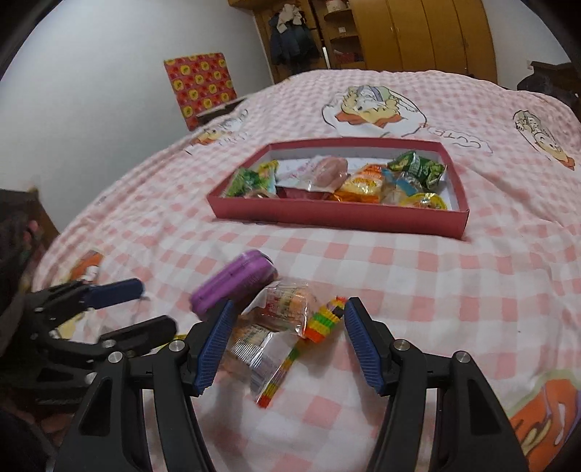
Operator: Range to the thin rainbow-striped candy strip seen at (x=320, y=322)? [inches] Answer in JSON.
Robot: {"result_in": 4.2}
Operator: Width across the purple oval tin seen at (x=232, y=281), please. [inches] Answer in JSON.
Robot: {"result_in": 0.9}
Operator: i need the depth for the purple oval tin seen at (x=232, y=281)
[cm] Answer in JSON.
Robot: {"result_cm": 12.1}
